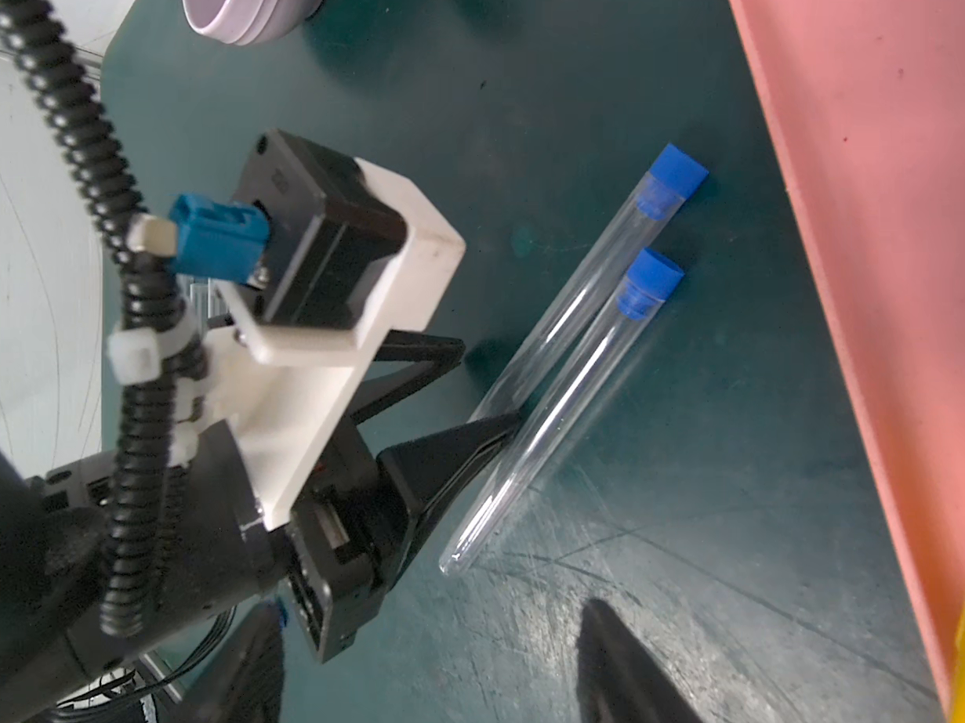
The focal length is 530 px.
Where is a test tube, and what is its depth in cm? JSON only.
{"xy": [650, 282], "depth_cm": 17.9}
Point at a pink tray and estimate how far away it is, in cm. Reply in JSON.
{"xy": [943, 142], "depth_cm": 13.3}
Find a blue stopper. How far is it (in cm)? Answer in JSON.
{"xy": [676, 175], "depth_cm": 17.6}
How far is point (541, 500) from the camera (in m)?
0.22
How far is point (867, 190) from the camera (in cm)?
14.2
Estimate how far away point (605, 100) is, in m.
0.20
